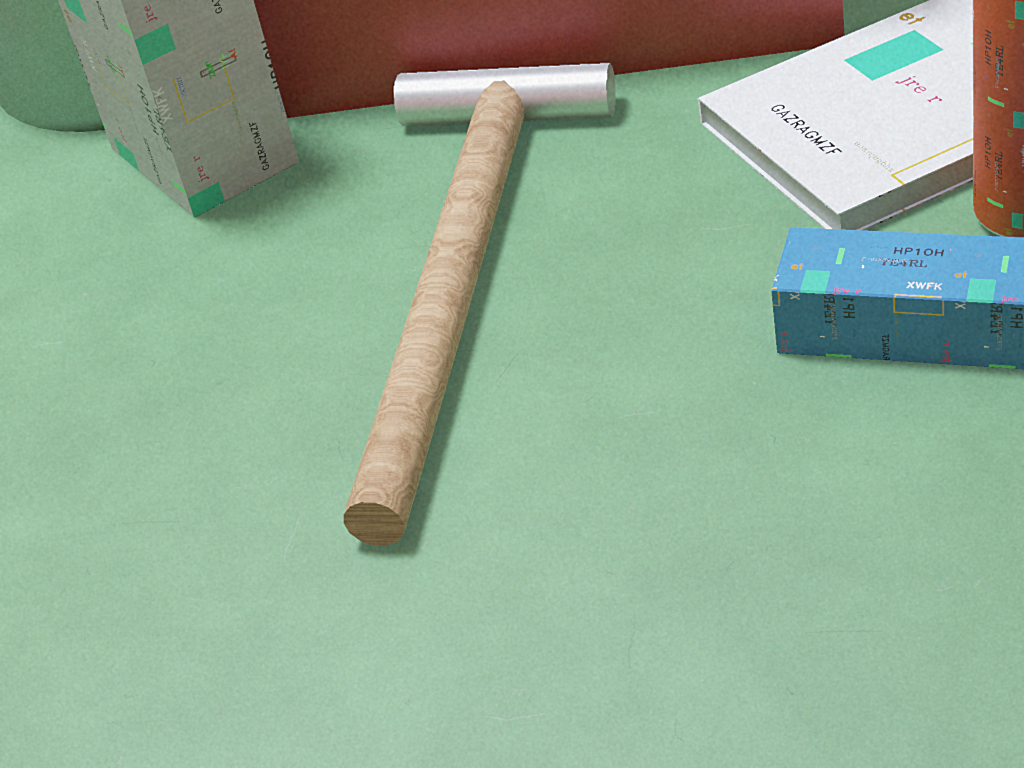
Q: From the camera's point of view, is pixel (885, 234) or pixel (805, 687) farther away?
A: Pixel (885, 234).
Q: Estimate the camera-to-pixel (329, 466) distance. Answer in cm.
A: 79.0 cm.
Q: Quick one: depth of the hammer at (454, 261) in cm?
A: 84.2 cm.
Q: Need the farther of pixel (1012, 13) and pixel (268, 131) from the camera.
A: Pixel (268, 131).
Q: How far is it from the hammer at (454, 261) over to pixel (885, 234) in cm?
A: 19.0 cm.
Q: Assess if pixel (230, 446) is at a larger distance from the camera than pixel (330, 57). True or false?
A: False.
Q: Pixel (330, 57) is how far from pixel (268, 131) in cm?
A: 6.0 cm.
